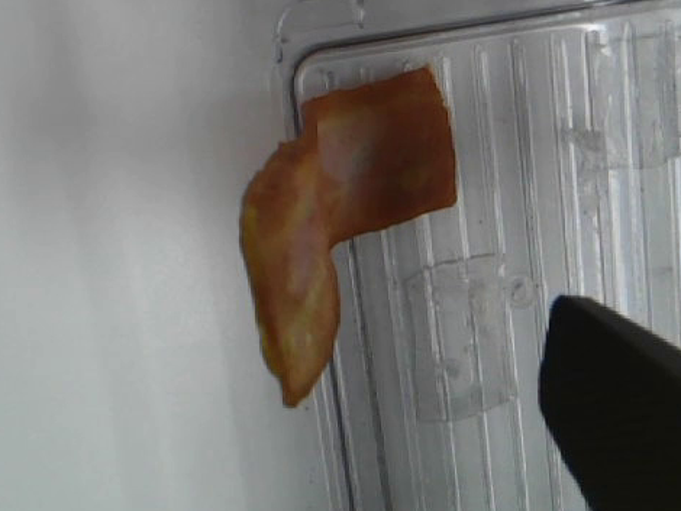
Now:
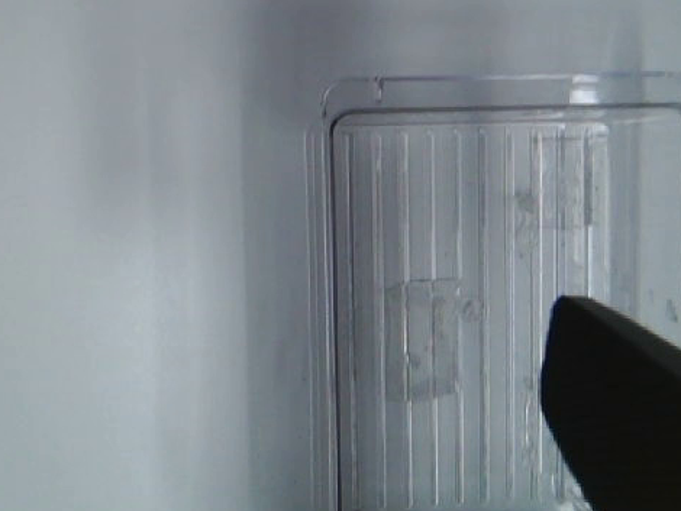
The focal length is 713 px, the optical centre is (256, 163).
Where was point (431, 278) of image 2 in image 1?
[462, 257]
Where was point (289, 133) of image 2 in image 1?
[241, 83]
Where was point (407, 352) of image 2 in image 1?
[441, 357]
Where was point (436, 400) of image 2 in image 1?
[485, 414]
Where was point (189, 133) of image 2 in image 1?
[100, 102]
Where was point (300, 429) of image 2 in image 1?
[308, 472]
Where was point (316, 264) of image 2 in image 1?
hidden
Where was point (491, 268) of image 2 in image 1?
[545, 232]
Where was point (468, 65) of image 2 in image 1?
out of view
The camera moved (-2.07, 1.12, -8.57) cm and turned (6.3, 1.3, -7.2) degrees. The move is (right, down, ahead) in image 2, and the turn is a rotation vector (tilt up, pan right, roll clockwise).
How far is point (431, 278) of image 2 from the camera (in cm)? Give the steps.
In image 1: (462, 257)
Lens distortion: small
Corrected for the turn = (462, 257) rotated by (-6.3, -1.3, 7.2) degrees = (431, 362)
Disparity in y = 362 - 278 = 84 px
Pixels from centre = 362 - 163 = 199 px
Depth = (focal length · move down - pixels from centre · move ahead) / disparity = (713 · 1.12 - 199 · (-8.57)) / 84 = (798.56 - (-1705.43)) / 84 = 2503.99 / 84 = 29.8 cm
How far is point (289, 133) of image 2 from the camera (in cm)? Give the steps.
In image 1: (241, 83)
Lens distortion: small
Corrected for the turn = (241, 83) rotated by (-6.3, -1.3, 7.2) degrees = (230, 159)
Disparity in x = 230 - 289 = -59 px
Pixels from centre = 230 - 256 = -26 px
Depth = (focal length · move right - pixels from centre · move ahead) / disparity = (713 · (-2.07) - (-26) · (-8.57)) / (-59) = (-1475.91 - 222.82) / (-59) = -1698.73 / (-59) = 28.8 cm
